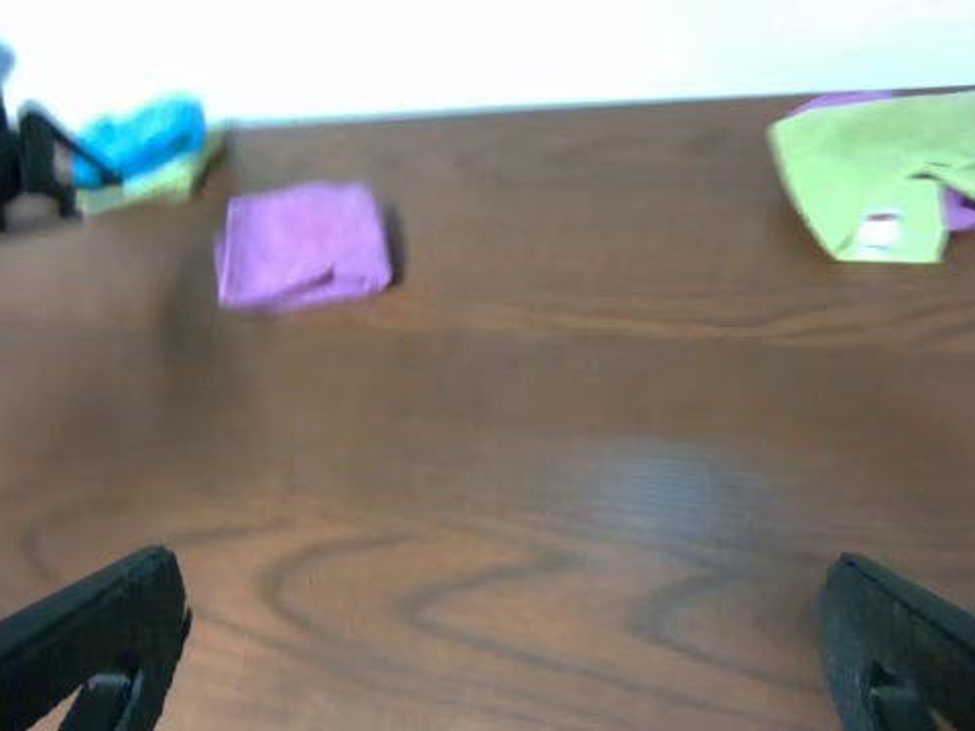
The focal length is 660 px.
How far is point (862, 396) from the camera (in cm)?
43.1
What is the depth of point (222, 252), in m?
0.611
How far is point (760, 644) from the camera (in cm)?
34.7
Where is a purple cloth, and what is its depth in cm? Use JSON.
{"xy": [301, 254], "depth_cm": 59.2}
